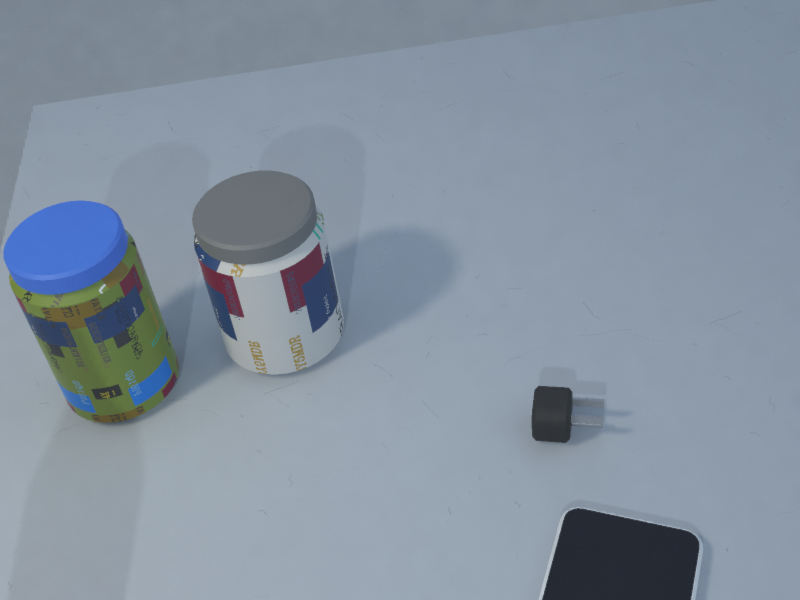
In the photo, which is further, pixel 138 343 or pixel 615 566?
pixel 138 343

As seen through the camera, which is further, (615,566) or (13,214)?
(13,214)

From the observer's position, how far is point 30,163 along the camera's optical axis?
0.908 m

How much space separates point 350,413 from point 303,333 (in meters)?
0.058

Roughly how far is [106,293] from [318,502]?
0.171m

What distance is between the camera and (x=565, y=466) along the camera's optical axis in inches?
24.86

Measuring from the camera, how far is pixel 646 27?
0.959 meters

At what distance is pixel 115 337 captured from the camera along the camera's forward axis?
640 millimetres

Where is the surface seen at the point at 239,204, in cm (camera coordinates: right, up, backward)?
(-9.7, 5.8, -65.7)

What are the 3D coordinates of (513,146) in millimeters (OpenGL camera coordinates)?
(90, 121, -856)

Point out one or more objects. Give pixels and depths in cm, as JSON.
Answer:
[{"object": "charger", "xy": [559, 414], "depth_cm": 62.6}]

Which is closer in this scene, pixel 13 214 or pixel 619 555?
pixel 619 555

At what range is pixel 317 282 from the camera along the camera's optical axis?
0.667 m

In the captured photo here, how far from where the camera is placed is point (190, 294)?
771mm

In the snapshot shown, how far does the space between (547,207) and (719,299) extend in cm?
14.9

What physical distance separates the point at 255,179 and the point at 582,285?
0.232 metres

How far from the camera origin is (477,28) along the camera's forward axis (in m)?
2.735

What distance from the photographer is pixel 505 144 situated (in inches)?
33.80
